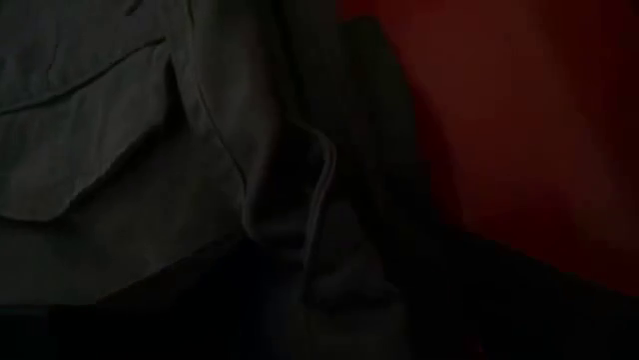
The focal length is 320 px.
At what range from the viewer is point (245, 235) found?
0.319ft

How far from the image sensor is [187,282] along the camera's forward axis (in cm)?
6.7

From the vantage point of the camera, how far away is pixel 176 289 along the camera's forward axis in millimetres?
64

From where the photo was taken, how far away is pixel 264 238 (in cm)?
9.9

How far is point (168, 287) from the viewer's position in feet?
0.21

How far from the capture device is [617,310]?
0.06 m
